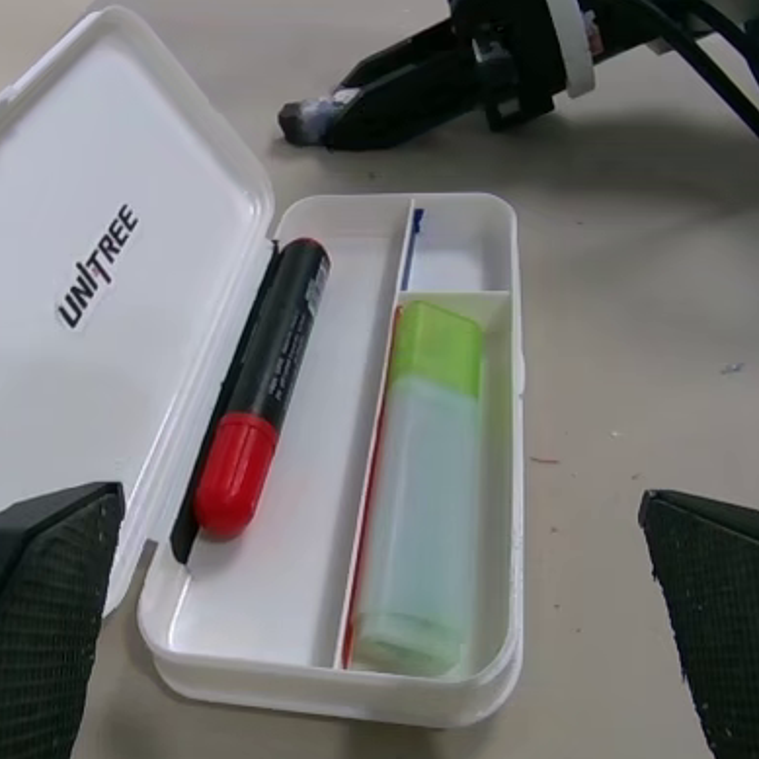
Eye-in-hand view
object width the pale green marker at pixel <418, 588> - 3 centimetres
